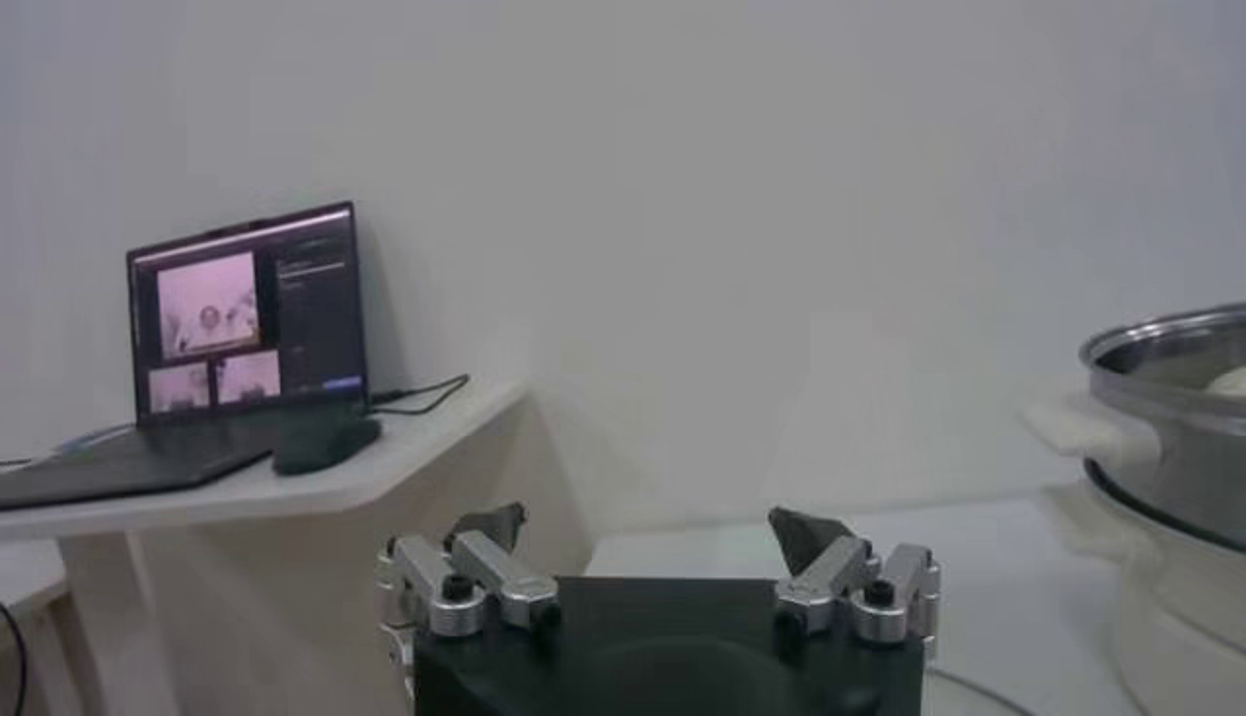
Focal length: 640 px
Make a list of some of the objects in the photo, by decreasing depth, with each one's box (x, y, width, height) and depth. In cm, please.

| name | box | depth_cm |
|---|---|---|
| black laptop | [0, 202, 368, 308] | 81.6 |
| black computer mouse | [273, 416, 109, 59] | 53.0 |
| white electric steamer pot | [1024, 304, 222, 412] | 32.5 |

